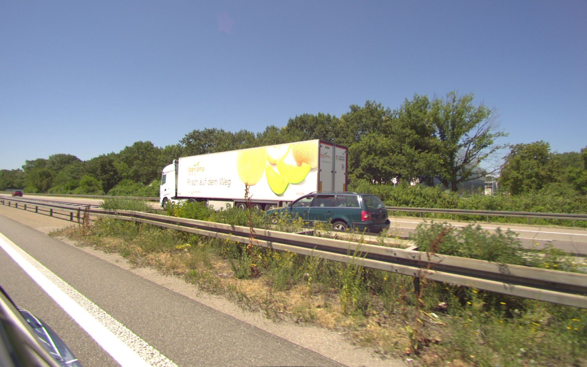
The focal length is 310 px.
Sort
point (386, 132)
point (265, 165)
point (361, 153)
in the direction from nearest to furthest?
1. point (361, 153)
2. point (265, 165)
3. point (386, 132)

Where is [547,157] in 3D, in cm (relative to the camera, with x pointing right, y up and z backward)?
(4055, 388, -4781)

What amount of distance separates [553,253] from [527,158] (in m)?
49.3

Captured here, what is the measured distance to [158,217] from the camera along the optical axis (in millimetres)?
7688

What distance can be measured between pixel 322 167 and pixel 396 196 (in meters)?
6.33

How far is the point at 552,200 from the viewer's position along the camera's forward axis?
2180 centimetres

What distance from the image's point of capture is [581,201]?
60.3ft

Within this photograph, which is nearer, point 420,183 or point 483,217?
point 483,217

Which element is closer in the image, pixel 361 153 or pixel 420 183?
pixel 361 153

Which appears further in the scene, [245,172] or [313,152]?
[245,172]

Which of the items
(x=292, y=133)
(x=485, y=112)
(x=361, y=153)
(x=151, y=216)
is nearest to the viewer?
(x=151, y=216)

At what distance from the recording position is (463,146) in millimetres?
36241

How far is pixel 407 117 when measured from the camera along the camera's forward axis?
3660 cm

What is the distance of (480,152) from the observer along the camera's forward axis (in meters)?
37.4

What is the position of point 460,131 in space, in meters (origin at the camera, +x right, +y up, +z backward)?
(18.95, 5.47, -33.60)

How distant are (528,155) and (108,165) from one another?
82.8 m

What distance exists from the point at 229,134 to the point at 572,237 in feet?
189

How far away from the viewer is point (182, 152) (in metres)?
73.0

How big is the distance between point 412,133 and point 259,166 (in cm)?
2630

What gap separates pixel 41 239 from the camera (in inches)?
350

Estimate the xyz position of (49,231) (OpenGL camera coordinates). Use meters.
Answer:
(-8.00, -1.59, -10.19)

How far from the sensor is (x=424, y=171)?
118 ft

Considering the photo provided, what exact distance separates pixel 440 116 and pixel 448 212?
97.9 feet
